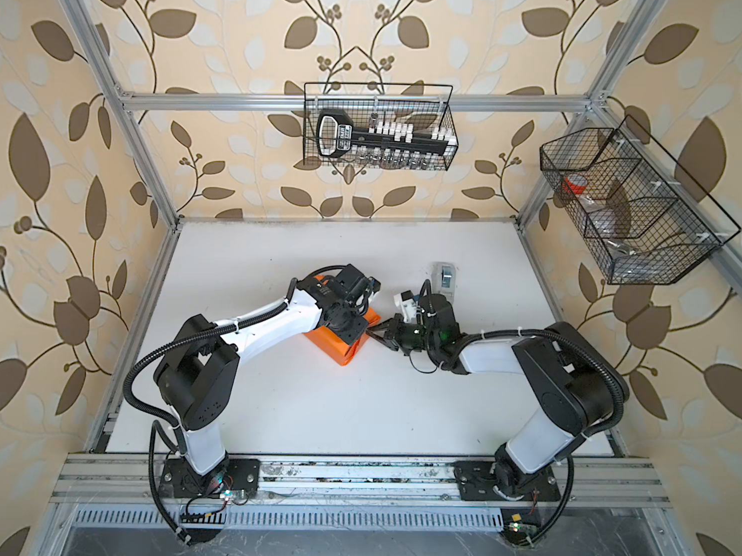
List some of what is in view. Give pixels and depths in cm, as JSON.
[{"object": "red capped item in basket", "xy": [575, 181], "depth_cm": 88.6}, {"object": "aluminium base rail", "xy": [95, 492], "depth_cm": 74.2}, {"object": "black tool set in basket", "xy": [336, 136], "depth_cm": 86.1}]
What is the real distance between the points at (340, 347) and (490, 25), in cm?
79.4
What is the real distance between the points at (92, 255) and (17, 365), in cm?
28.6
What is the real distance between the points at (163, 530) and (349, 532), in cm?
35.6
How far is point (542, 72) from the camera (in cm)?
88.9
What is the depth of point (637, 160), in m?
0.767
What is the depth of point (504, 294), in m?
1.045
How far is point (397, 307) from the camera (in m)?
0.895
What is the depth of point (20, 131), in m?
0.658
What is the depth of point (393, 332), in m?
0.816
